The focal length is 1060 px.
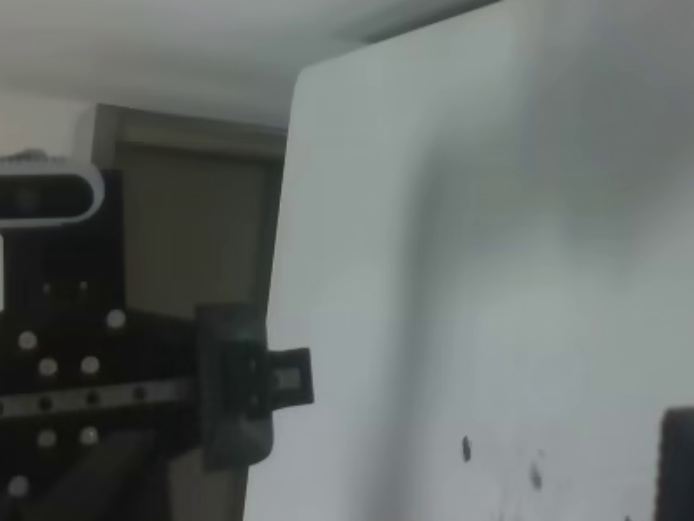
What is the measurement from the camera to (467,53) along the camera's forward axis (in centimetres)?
52.5

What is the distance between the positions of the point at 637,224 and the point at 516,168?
0.330 feet

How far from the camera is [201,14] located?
2.193 feet

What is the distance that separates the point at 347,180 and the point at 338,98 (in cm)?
7.2

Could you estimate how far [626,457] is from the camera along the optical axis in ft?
1.185

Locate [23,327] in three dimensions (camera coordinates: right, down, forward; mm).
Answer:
(-85, 18, 286)

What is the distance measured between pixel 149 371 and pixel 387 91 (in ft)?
1.228

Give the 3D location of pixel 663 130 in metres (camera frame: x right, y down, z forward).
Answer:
(0.107, -0.044, 0.358)

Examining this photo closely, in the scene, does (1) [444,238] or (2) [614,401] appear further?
(1) [444,238]

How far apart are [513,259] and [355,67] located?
0.287m

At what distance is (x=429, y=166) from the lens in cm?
55.9

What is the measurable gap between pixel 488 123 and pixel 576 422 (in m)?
0.159

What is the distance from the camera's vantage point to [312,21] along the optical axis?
0.661m

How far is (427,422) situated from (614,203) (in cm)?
18.5

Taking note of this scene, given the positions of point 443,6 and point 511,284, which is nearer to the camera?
point 511,284

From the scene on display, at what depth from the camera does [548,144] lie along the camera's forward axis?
0.437 meters

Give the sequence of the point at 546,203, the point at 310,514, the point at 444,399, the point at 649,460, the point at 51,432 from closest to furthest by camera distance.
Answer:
the point at 51,432 → the point at 649,460 → the point at 546,203 → the point at 444,399 → the point at 310,514

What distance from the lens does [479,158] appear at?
0.500 m

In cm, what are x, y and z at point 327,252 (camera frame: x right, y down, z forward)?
(-1.3, -0.5, 72.1)

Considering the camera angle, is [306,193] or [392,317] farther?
[306,193]

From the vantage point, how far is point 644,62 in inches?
14.73

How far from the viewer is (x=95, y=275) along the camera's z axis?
0.291 meters

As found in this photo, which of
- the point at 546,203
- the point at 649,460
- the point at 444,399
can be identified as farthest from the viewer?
the point at 444,399
